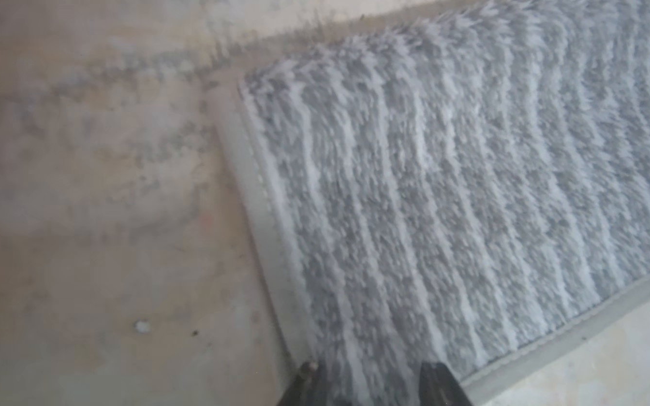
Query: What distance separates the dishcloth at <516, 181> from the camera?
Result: 10.8 cm
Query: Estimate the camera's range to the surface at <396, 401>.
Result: 10.3 cm
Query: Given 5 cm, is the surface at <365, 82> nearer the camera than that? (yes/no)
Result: no
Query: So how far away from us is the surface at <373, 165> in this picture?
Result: 10.3 cm
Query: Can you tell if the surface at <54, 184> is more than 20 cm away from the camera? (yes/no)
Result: no
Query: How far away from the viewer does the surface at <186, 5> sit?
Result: 9.9 cm
